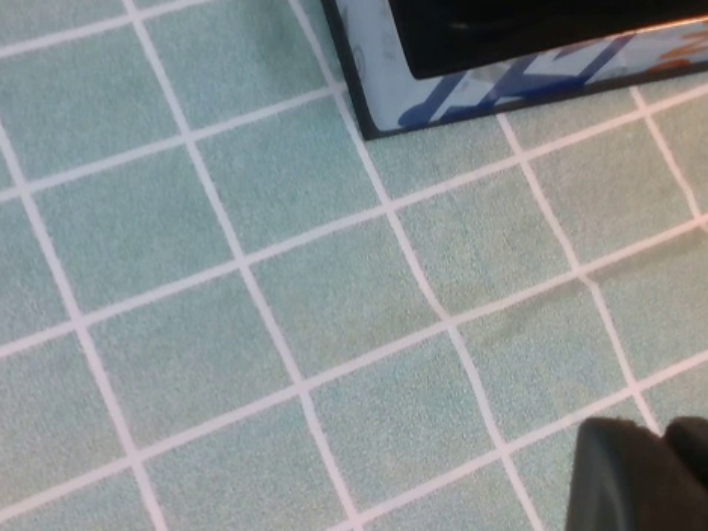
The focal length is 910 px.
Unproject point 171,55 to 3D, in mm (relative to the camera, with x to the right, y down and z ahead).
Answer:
(-53, -61, 268)

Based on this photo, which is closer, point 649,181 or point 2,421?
point 2,421

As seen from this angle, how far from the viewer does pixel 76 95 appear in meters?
0.257

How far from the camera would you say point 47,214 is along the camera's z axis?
24.6cm

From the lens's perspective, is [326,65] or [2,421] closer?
[2,421]

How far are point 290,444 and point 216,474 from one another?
0.070 feet

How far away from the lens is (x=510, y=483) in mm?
258

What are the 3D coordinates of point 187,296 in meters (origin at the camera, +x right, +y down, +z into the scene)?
(-0.046, 0.008, 0.249)

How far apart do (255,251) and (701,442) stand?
0.169 metres

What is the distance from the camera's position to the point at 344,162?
0.894ft

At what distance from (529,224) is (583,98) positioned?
4.8 centimetres

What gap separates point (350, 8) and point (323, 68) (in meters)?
0.020

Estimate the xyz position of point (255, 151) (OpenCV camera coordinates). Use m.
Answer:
(-0.028, -0.033, 0.266)

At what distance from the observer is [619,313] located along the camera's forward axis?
0.282 metres

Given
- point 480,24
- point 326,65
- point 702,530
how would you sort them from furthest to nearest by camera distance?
1. point 326,65
2. point 480,24
3. point 702,530

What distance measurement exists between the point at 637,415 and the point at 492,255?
0.063 metres

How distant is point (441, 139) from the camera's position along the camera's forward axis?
283 millimetres

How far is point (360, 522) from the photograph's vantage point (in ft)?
0.800

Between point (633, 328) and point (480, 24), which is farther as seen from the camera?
point (633, 328)

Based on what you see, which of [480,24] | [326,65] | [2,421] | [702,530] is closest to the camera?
[702,530]

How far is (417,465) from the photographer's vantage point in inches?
9.92

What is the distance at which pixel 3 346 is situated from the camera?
233 millimetres
